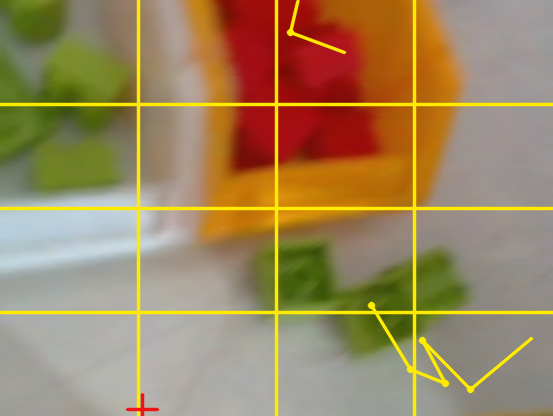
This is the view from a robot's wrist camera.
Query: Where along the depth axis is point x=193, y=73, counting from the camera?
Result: 23.8 centimetres or so.
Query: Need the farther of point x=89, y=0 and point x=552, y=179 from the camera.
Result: It's point x=552, y=179.
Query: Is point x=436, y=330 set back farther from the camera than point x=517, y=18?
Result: no
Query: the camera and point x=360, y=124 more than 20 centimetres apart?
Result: yes
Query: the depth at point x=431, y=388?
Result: Maybe 32.0 centimetres.
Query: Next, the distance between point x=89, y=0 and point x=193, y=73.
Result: ~11.7 centimetres
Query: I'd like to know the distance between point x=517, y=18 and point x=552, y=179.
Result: Around 12.0 centimetres, point to point.
